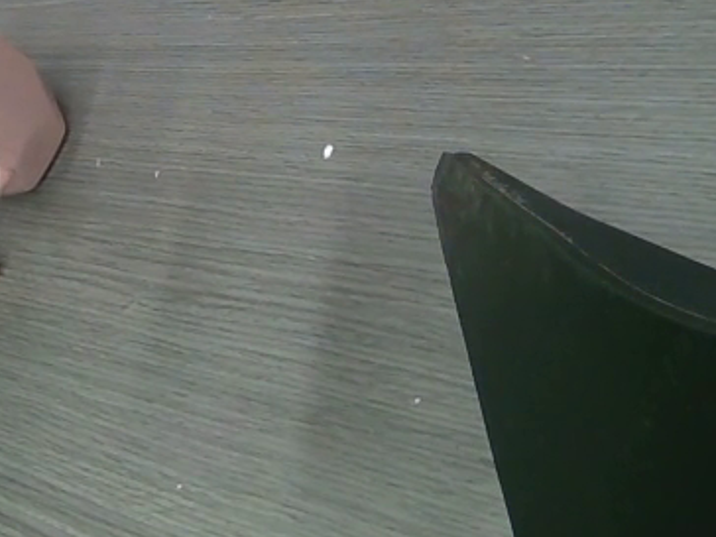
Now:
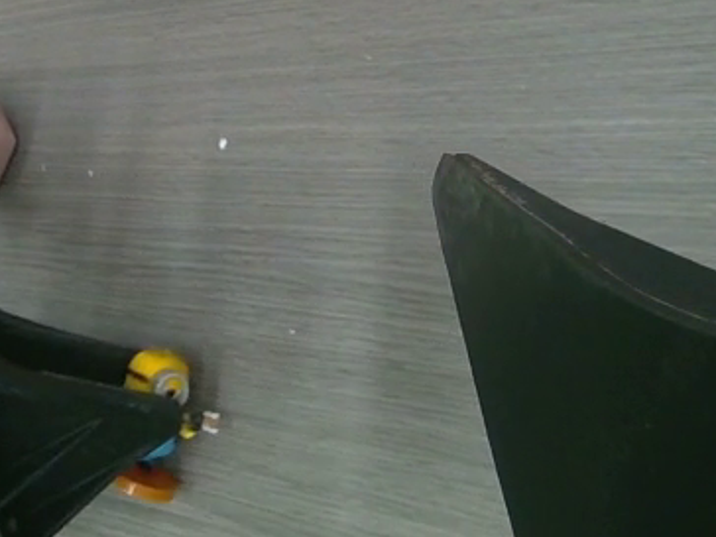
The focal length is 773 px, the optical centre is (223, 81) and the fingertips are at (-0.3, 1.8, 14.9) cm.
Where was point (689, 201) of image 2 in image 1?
out of view
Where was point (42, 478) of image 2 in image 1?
out of view
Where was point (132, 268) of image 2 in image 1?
[203, 296]
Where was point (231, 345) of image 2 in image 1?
[329, 407]
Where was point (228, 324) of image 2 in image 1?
[328, 380]
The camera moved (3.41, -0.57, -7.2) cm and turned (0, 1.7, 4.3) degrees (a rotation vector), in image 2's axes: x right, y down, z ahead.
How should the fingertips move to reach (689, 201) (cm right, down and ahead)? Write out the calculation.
Match in image 1: out of view, so can't triangulate
Estimated depth ≈ 27.1 cm
Right of the camera ≈ 16.5 cm
Down from the camera ≈ 4.3 cm
Offset = (right, down, depth) − fingertips = (16.5, 4.3, 27.1) − (-0.3, 1.8, 14.9) = (16.8, 2.5, 12.2) cm
Between the fingers? no
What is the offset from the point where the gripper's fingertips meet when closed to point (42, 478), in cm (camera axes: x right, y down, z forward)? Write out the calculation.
Match in image 1: out of view, so can't triangulate
Estimated depth ≈ 26.8 cm
Right of the camera = (x − centre x) × depth / focal length = (42 − 223) × 26.8 / 773 = -6.3 cm
Down from the camera = (y − centre y) × depth / focal length = (478 − 81) × 26.8 / 773 = 13.8 cm
Offset = (right, down, depth) − fingertips = (-6.3, 13.8, 26.8) − (-0.3, 1.8, 14.9) = (-6.0, 12.0, 11.9) cm
Between the fingers? no
